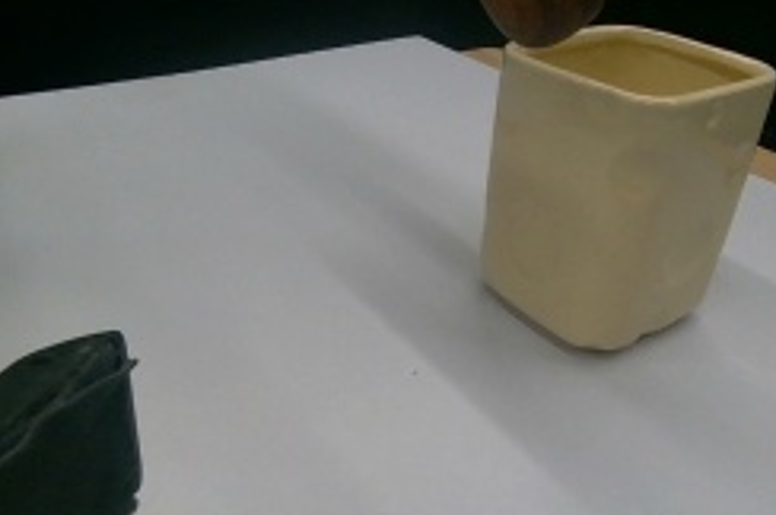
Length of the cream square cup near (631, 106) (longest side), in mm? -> 137mm.
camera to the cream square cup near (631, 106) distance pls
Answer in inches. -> 8.7in.
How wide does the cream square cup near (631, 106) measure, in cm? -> 9.7cm.
